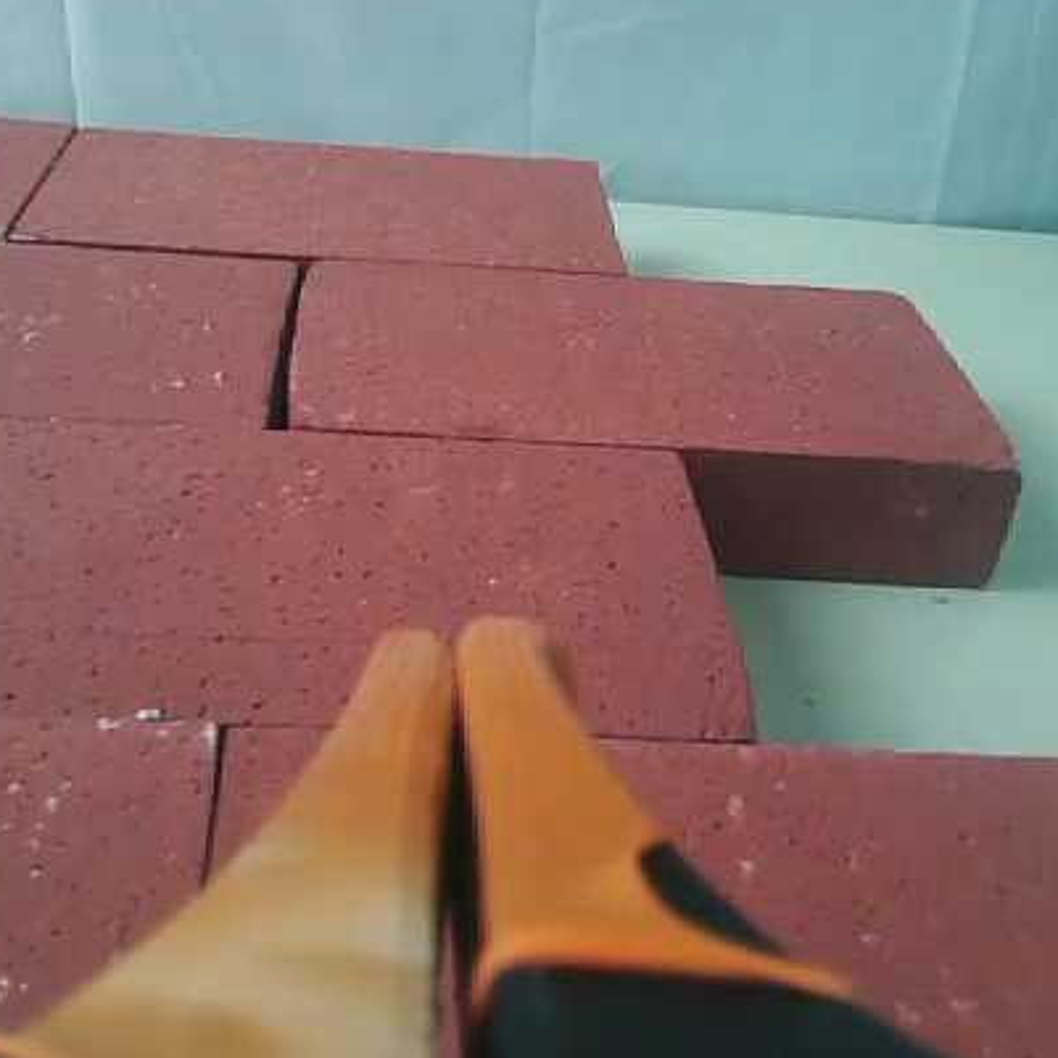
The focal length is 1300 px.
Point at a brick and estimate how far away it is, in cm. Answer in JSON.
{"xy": [845, 449], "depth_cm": 40.2}
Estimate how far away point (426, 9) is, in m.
0.650
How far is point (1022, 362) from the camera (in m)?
0.562
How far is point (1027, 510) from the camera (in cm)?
46.9
